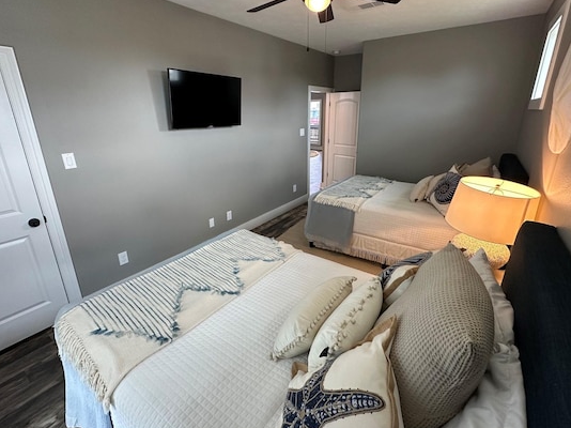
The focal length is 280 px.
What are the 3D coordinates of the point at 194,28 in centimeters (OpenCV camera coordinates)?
(-91, -185, 265)

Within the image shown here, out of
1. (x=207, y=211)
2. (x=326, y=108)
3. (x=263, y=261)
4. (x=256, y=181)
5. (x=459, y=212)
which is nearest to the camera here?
(x=459, y=212)

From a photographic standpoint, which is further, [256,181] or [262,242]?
[256,181]

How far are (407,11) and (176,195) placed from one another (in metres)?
3.00

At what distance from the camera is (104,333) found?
1.29m

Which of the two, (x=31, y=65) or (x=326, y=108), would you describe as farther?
(x=326, y=108)

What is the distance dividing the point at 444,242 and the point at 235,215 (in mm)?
2427

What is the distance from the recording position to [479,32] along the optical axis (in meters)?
3.11

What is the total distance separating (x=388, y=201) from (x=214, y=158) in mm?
2037

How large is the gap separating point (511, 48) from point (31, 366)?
5.28 meters

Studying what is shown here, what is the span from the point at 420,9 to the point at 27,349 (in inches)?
173

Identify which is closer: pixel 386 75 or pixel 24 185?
pixel 24 185

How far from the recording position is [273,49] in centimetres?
358

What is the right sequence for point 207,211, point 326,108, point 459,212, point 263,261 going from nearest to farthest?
point 459,212, point 263,261, point 207,211, point 326,108

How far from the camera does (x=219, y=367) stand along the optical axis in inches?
45.5

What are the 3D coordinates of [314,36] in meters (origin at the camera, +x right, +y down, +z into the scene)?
(0.40, -2.39, 3.57)

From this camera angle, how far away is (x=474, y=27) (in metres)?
3.12

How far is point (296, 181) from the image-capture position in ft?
15.5

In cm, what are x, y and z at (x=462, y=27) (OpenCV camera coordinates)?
(214, -227, 318)

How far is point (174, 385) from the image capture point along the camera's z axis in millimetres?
1081

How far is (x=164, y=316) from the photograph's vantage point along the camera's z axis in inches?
55.1

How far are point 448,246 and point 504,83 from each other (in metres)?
3.25

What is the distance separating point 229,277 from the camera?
1.70 metres
